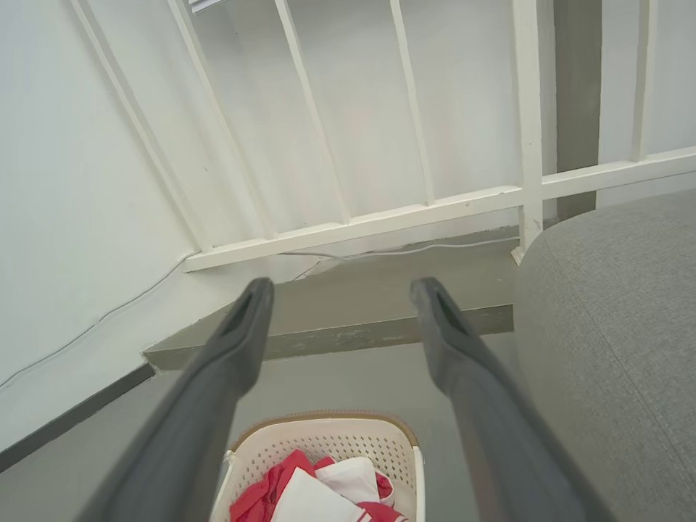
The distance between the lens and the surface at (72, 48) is 68.0 centimeters.
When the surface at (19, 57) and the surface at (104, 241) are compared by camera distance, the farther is the surface at (104, 241).
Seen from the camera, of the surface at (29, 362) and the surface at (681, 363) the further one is the surface at (29, 362).
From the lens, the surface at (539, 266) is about 44.3 centimeters away.
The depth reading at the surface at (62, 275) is 77.5 centimeters.
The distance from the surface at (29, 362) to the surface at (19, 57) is 66.1 centimeters.
